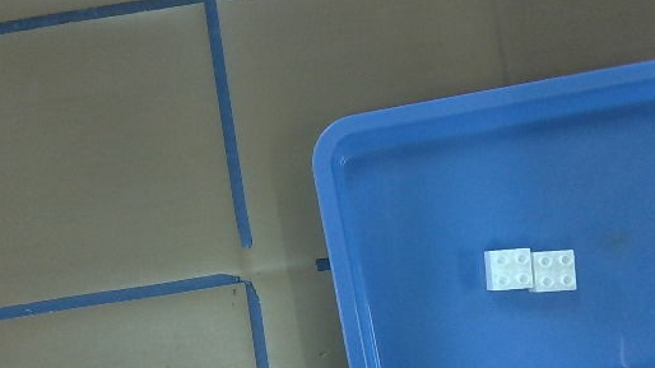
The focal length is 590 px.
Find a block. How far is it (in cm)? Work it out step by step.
Location: (509, 271)
Edges: (486, 271), (530, 267)
Size in the image = √((530 - 486)² + (271 - 267)²) = 44 px
Actual size ≈ 3.5 cm
Distance from the camera = focal length × actual size / size in the image = 590 × 3.5 / 44 = 46.9 cm
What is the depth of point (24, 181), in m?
0.498
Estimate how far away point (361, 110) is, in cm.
49.6
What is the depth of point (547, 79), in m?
0.462
